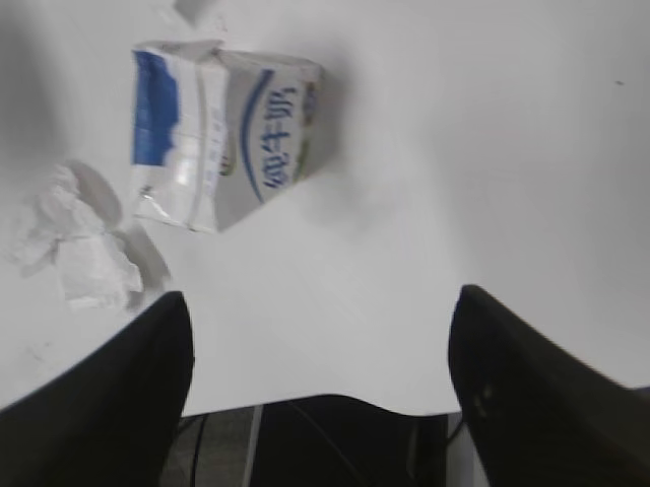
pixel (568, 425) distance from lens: 6.8 cm
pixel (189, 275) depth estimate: 34.5 cm
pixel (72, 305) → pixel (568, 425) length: 37.0 cm
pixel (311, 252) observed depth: 31.1 cm
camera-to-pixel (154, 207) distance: 20.8 cm
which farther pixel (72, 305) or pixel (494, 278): pixel (72, 305)
